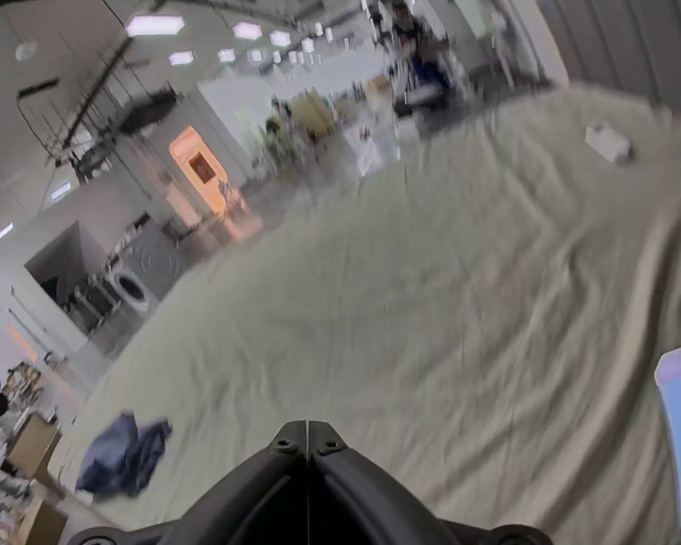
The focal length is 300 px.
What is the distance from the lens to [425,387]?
303 millimetres

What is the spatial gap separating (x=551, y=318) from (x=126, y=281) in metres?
3.178

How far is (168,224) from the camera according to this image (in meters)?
7.182

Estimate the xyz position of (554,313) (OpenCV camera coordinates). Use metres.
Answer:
(0.235, 0.039, 0.281)

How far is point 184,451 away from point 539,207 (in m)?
0.686

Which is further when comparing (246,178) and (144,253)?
(246,178)

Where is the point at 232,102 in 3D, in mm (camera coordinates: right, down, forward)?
(-2505, -4206, 6409)

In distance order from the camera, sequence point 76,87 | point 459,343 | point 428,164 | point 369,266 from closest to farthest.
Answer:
point 459,343
point 369,266
point 428,164
point 76,87

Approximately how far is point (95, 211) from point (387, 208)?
7992mm

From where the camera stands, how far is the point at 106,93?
5165mm

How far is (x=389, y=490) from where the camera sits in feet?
0.206

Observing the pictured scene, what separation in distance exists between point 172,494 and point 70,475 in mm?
521

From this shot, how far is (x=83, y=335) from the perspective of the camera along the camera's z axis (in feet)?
16.381

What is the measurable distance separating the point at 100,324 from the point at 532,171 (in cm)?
778.1

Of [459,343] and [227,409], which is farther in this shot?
[227,409]

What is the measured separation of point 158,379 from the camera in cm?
63.5

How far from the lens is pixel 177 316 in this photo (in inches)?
37.36

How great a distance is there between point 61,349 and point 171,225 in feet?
14.056

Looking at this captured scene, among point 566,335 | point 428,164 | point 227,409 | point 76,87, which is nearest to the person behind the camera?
point 566,335

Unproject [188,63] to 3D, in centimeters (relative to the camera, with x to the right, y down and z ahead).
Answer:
(-357.7, -532.5, 581.7)

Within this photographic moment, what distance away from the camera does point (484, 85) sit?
3.568 meters

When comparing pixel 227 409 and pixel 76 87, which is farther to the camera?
pixel 76 87

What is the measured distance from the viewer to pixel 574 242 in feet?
1.079
